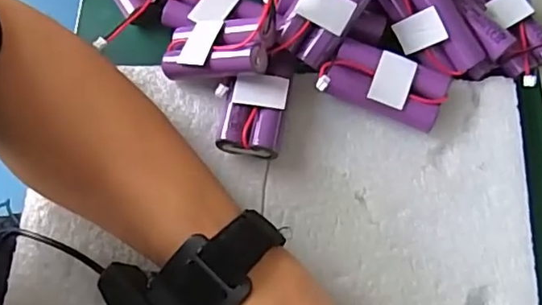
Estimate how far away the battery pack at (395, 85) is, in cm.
32.9
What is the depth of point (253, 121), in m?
0.32
